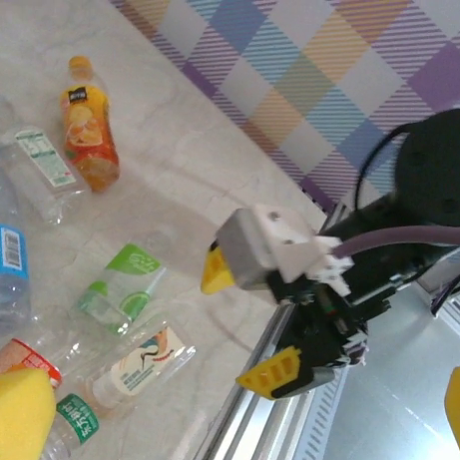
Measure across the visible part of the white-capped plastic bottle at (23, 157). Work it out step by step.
Actual size ~ 5.5 cm
Opposite edges: (7, 172), (47, 137)
Size in pixels = sqrt((47 - 7)**2 + (172 - 137)**2) = 53 px
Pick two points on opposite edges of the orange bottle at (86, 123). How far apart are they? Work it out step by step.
Actual size ~ 5.0 cm
Opposite edges: (65, 128), (107, 120)
Size in pixels = sqrt((107 - 65)**2 + (128 - 120)**2) = 43 px
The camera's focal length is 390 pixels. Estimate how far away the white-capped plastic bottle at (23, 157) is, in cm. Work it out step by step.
Depth = focal length * actual size / size in pixels = 390 * 5.5 / 53 = 40.5 cm
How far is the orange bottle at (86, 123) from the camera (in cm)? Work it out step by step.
Depth = focal length * actual size / size in pixels = 390 * 5.0 / 43 = 45.3 cm
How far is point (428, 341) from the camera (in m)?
0.758
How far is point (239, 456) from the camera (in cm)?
42.5
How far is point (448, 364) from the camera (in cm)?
75.7
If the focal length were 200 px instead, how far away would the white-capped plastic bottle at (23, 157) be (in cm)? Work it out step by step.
Depth = focal length * actual size / size in pixels = 200 * 5.5 / 53 = 20.8 cm
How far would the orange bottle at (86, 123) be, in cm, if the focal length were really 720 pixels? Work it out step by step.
Depth = focal length * actual size / size in pixels = 720 * 5.0 / 43 = 83.7 cm
